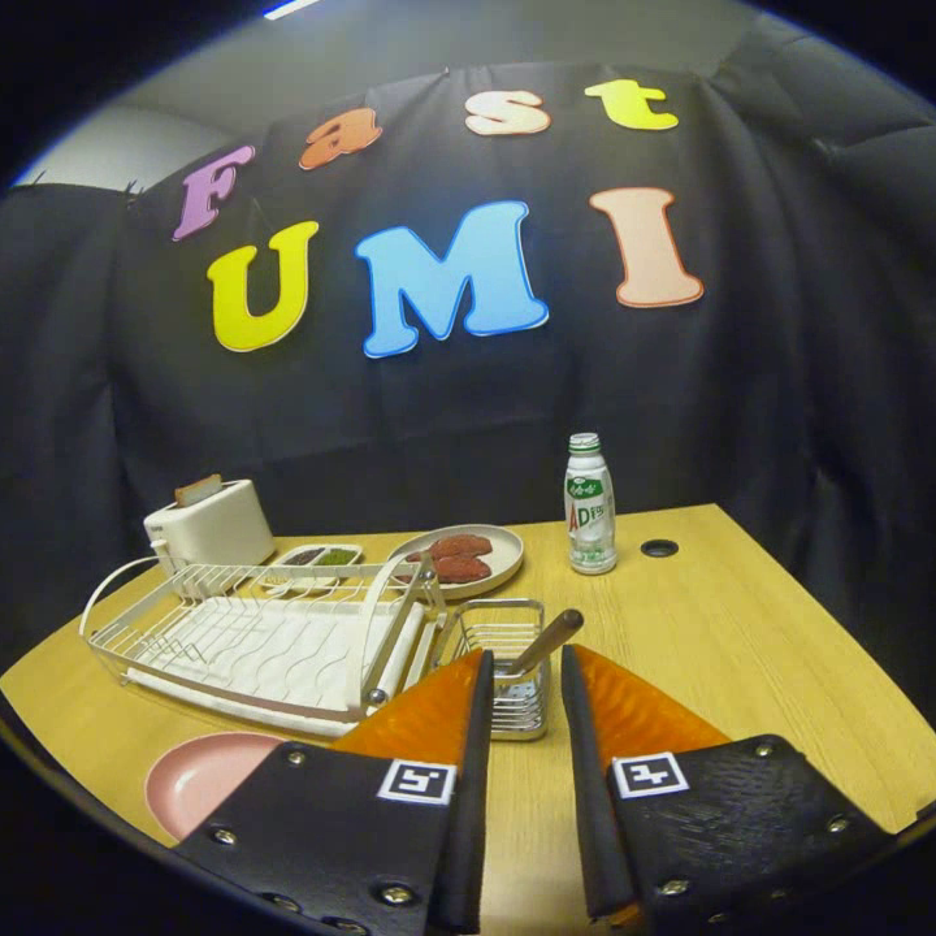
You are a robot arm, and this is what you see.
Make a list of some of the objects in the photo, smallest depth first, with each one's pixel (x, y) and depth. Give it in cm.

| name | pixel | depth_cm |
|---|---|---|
| white tray | [281, 664] | 36.2 |
| metal dish rack | [308, 650] | 39.3 |
| metal dish rack | [505, 628] | 42.8 |
| white bottle | [588, 492] | 49.5 |
| white toaster | [228, 525] | 57.9 |
| white plate | [506, 555] | 60.1 |
| colorful foam letter | [655, 274] | 63.6 |
| colorful foam letter | [485, 251] | 64.5 |
| colorful foam letter | [234, 326] | 70.1 |

